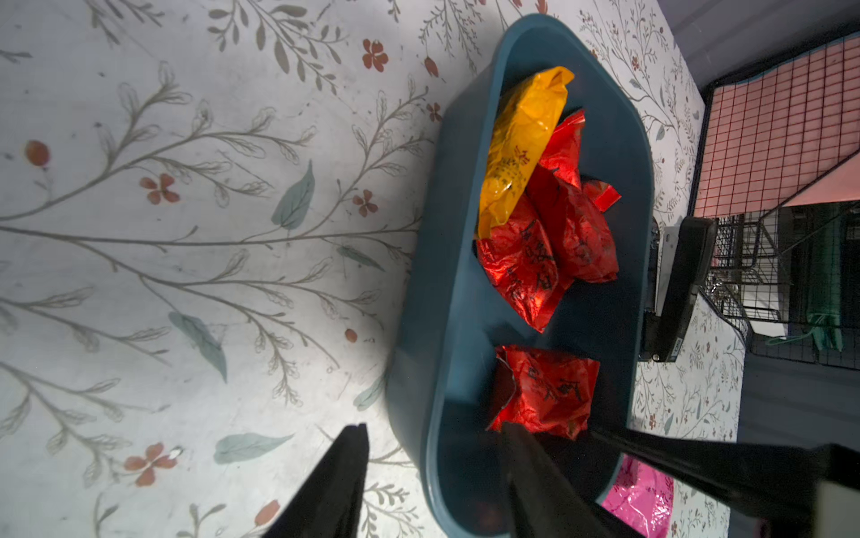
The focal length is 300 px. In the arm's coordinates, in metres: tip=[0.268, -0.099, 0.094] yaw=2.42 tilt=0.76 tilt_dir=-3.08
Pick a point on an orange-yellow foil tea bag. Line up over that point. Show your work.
Orange-yellow foil tea bag: pixel (526, 122)
Going straight down, the gripper lands at: (345, 373)
Offset right in the image ≈ 0.070 m
Offset up in the image ≈ 0.122 m
Image right, in the arm's axes = (cos(yaw), sin(yaw)) = (cos(2.42), sin(2.42)) = (-0.751, 0.661)
Image up, in the arm's axes = (-sin(yaw), cos(yaw)) = (-0.661, -0.751)
Move = offset right * image right + offset up * image up = 0.070 * (-0.751, 0.661) + 0.122 * (-0.661, -0.751) = (-0.133, -0.045) m
New position = tip + move = (0.268, -0.099) + (-0.133, -0.045) = (0.135, -0.144) m
Length of the move = sqrt((-0.133)^2 + (-0.045)^2) = 0.140 m
Already lined up (within 0.02 m)? 0.140 >= 0.02, so no
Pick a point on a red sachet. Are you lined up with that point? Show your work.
Red sachet: pixel (544, 382)
Going straight down, the gripper lands at: (345, 373)
Offset right in the image ≈ 0.119 m
Offset up in the image ≈ -0.015 m
Image right, in the arm's axes = (cos(yaw), sin(yaw)) = (cos(2.42), sin(2.42)) = (-0.751, 0.661)
Image up, in the arm's axes = (-sin(yaw), cos(yaw)) = (-0.661, -0.751)
Move = offset right * image right + offset up * image up = 0.119 * (-0.751, 0.661) + (-0.015) * (-0.661, -0.751) = (-0.079, 0.090) m
New position = tip + move = (0.268, -0.099) + (-0.079, 0.090) = (0.189, -0.009) m
Length of the move = sqrt((-0.079)^2 + 0.090^2) = 0.120 m
Lined up (within 0.02 m)? 0.120 >= 0.02, so no
